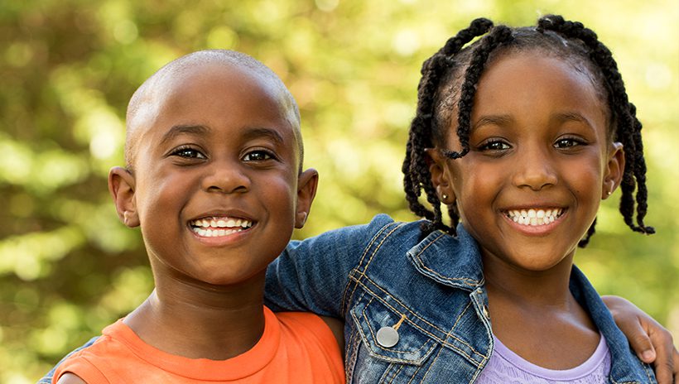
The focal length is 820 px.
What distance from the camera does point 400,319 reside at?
8.02ft

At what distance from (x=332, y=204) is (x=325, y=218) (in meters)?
0.15

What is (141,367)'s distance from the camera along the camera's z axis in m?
2.12

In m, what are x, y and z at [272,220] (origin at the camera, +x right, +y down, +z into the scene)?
(-0.18, 0.08, 2.19)

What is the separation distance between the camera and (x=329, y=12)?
18.3 feet

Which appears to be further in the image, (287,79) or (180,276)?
(287,79)

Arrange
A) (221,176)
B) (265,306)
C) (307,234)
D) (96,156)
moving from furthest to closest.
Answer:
(307,234)
(96,156)
(265,306)
(221,176)

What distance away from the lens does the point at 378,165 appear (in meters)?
5.06

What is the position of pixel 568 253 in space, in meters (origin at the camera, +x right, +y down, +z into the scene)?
(0.74, 0.20, 2.62)

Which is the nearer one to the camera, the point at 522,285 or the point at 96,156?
the point at 522,285

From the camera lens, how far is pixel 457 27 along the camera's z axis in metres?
5.18

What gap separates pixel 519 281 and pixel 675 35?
196 inches

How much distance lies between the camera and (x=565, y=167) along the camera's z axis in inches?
94.6

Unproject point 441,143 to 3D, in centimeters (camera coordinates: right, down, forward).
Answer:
(33, -16, 263)

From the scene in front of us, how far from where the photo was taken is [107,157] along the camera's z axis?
4590mm

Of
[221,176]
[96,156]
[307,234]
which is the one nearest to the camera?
[221,176]

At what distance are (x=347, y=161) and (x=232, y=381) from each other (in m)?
2.92

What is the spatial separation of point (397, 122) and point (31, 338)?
266 centimetres

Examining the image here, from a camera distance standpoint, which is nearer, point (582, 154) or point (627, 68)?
point (582, 154)

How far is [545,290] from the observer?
2639 mm

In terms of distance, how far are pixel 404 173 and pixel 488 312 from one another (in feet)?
2.13

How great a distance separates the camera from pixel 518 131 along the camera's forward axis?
2393 mm

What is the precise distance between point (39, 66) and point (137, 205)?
3.45 metres
